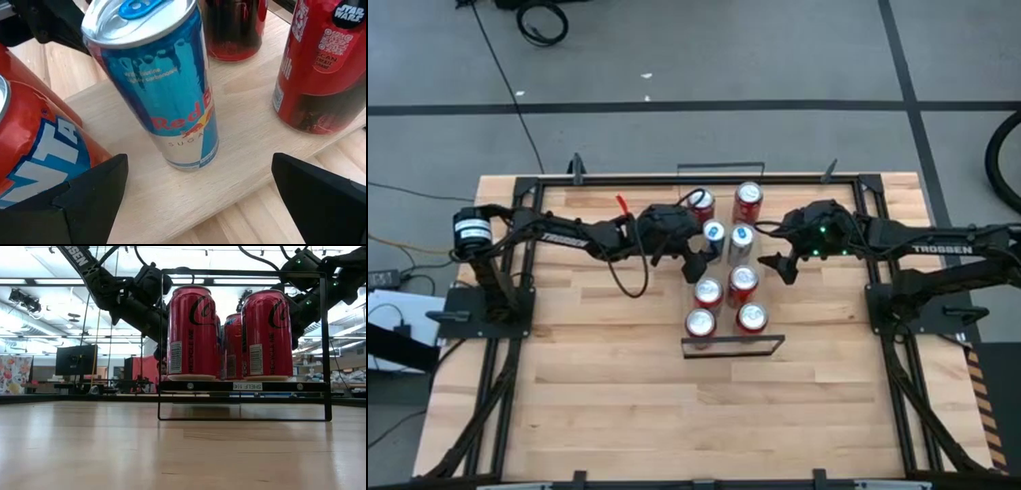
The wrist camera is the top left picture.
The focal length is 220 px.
<question>Depth of the orange Fanta can at (13, 141) from the viewer in centimetres?</question>
<answer>Approximately 9.3 cm.</answer>
<question>I'm trying to aim at the orange Fanta can at (13, 141) — tell me the sideways and up/down shift. (Unit: centimetres)</question>
<answer>Left by 8.2 cm / up by 1.6 cm.</answer>
